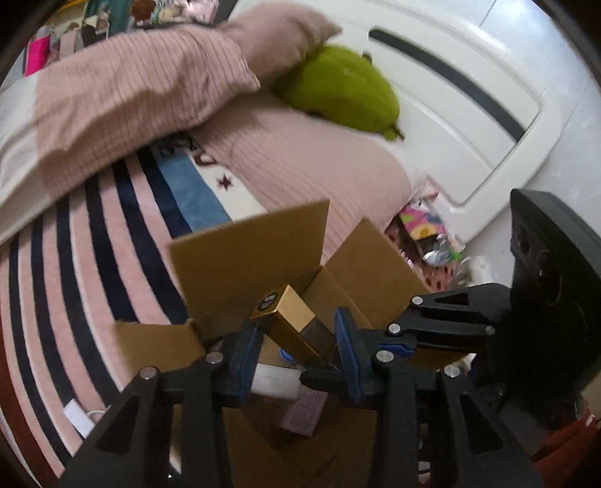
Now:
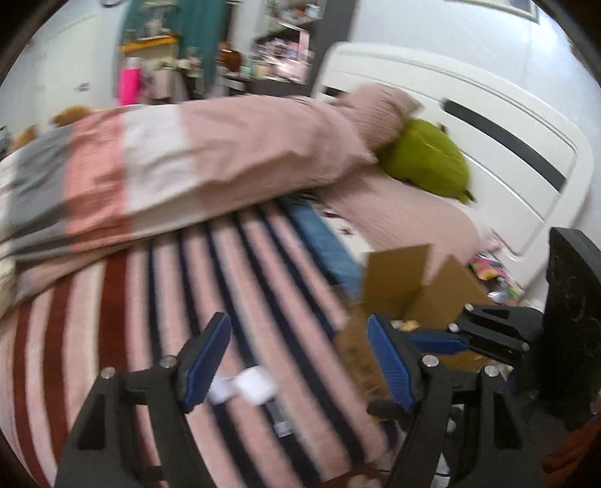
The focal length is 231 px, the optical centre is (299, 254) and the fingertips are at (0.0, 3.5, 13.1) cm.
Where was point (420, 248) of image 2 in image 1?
[319, 206]
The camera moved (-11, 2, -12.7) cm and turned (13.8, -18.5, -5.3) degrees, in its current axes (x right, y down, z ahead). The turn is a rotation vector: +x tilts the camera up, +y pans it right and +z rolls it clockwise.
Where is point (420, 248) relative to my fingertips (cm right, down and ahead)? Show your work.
Match in image 1: (319, 206)
Lens distortion: too large to triangulate
Depth ≈ 29.5 cm
Right of the camera ≈ 17.1 cm
Down from the camera ≈ -0.8 cm
Offset = (right, down, depth) - fingertips = (17.1, -0.8, 29.5) - (0.0, 3.5, 13.1) = (17.1, -4.3, 16.4) cm
Between the fingers? no
